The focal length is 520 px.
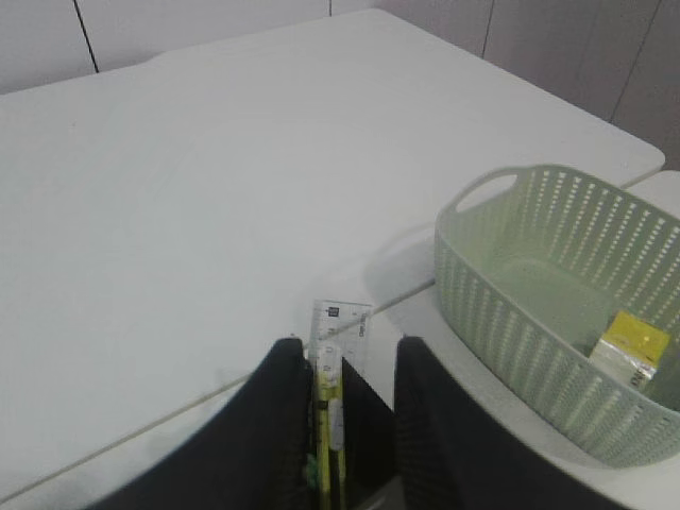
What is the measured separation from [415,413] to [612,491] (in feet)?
0.991

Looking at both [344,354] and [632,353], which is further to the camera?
[632,353]

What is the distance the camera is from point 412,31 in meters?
0.880

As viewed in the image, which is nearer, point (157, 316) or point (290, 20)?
point (157, 316)

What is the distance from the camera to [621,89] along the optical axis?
5.197ft

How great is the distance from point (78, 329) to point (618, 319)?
1.392 ft

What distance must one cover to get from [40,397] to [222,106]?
427 mm

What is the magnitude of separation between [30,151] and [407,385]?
0.636 meters

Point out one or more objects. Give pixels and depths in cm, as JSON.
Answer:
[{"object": "ruler", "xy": [341, 322], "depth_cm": 26.1}]

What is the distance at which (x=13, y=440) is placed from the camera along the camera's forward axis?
348mm

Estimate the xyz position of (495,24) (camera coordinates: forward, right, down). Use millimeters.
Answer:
(1144, 336, -461)

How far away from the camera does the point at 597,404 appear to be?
29.6cm

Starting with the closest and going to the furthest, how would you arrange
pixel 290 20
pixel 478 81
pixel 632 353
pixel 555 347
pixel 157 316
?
pixel 555 347 < pixel 632 353 < pixel 157 316 < pixel 478 81 < pixel 290 20

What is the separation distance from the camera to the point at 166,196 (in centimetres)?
54.2

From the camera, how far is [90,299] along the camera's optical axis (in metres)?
0.438

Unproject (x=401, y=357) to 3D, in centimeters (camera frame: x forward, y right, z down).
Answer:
(10.8, 1.2, 2.5)

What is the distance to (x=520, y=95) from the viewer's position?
0.709 metres

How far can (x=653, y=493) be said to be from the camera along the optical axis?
12.63 inches
